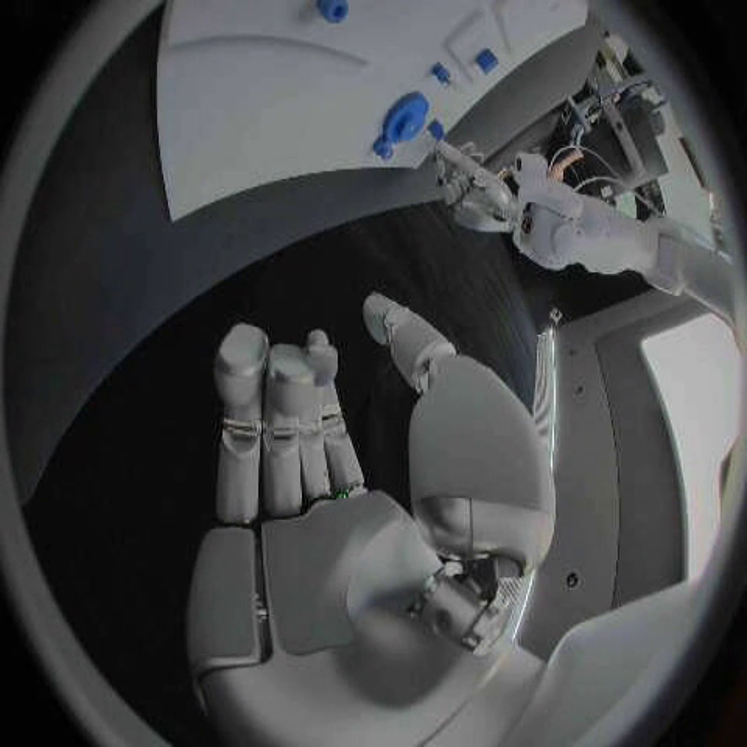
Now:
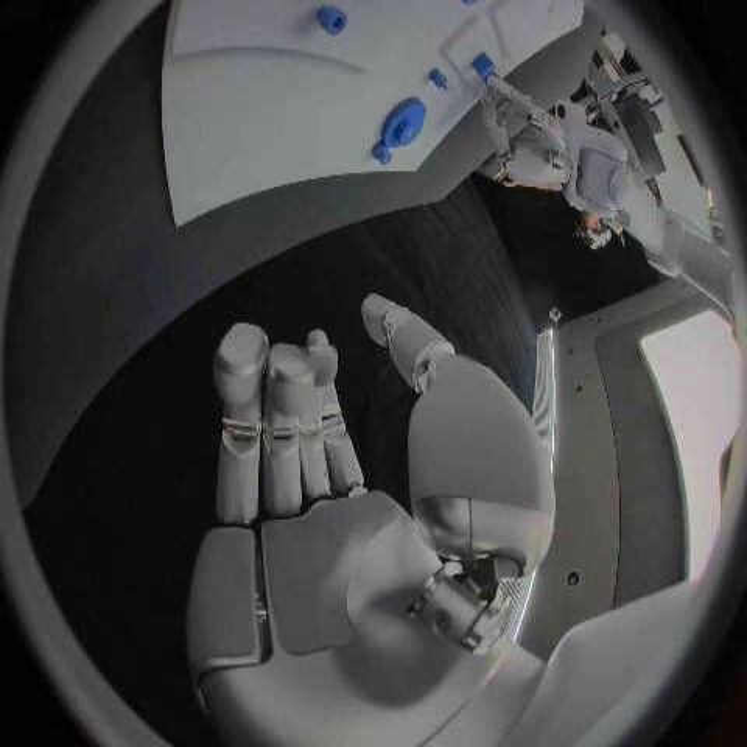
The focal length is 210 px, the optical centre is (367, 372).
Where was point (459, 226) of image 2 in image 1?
[460, 225]
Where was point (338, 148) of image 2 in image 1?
[338, 143]
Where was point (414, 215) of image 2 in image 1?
[415, 214]
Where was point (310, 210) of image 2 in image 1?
[310, 207]
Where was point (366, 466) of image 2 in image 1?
[366, 465]
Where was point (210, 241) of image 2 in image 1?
[207, 238]
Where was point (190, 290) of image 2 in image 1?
[187, 287]
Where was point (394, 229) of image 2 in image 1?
[395, 227]
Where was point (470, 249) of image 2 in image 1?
[471, 248]
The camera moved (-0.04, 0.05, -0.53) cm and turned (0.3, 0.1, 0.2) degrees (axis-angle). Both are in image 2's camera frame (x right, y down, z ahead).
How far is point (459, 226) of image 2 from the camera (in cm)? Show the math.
Same point in image 1: (460, 225)
Lens distortion: too large to triangulate
Estimated depth: about 158.9 cm
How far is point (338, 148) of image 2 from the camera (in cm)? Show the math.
Same point in image 1: (338, 143)
Lens distortion: too large to triangulate
Estimated depth: about 17.3 cm
